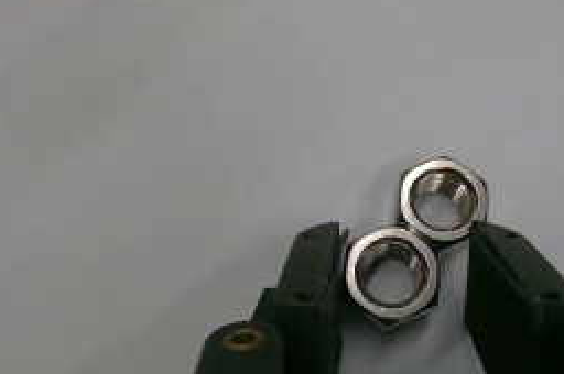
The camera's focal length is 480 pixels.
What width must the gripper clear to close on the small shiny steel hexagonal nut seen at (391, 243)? I'd put it at 1.9 centimeters.
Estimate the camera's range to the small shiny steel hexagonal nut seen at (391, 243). 11.0 centimeters from the camera.
